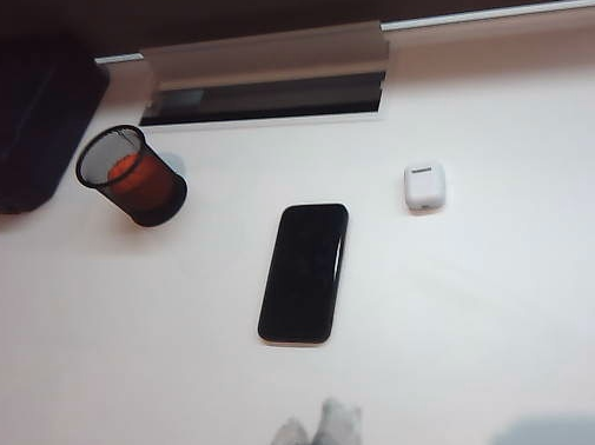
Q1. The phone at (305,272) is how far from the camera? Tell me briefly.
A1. Along the camera's viewing axis, the phone at (305,272) is 0.581 m out.

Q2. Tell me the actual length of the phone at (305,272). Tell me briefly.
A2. The length of the phone at (305,272) is about 0.164 m.

